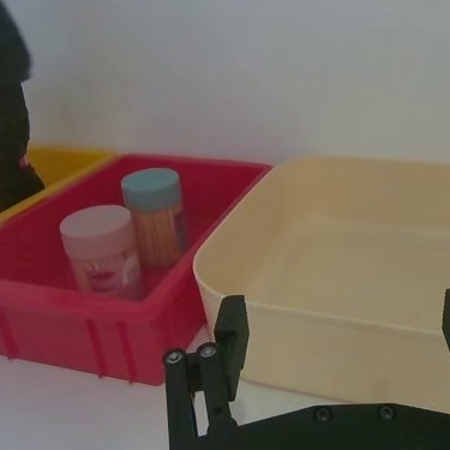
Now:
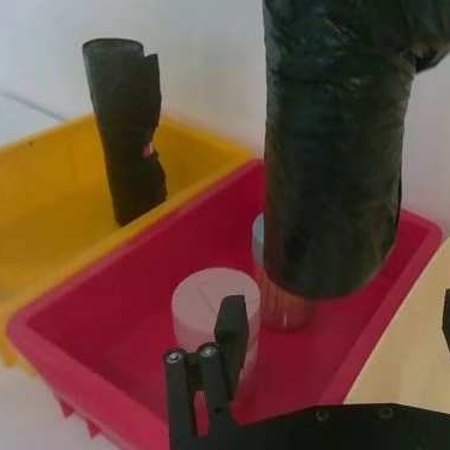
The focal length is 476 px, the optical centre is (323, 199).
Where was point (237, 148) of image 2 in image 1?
[101, 151]
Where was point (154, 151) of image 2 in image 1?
[29, 164]
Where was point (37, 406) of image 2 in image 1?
out of view
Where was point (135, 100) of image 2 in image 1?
[4, 115]
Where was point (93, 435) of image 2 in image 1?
[11, 356]
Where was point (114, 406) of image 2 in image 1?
[25, 289]
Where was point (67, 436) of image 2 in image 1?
out of view
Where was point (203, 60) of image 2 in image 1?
[60, 88]
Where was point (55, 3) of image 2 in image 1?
out of view
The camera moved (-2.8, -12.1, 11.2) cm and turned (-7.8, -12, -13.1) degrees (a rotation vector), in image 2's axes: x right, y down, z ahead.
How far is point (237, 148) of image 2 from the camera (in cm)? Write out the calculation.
In image 1: (101, 151)
Lens distortion: small
Without the rotation = (101, 151) rotated by (7.8, 12, 13.1) degrees = (231, 54)
Parallax in y = 54 - 148 = -94 px
Pixels from centre = 54 - 199 = -145 px
Depth = (focal length · move down - pixels from centre · move ahead) / parallax = (476 · (-12.1) - (-145) · 11.2) / (-94) = (-5759.6 - (-1624)) / (-94) = -4135.6 / (-94) = 44.0 cm
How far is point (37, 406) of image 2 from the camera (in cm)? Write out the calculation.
In image 1: out of view, so can't triangulate
Depth ≈ 29.1 cm
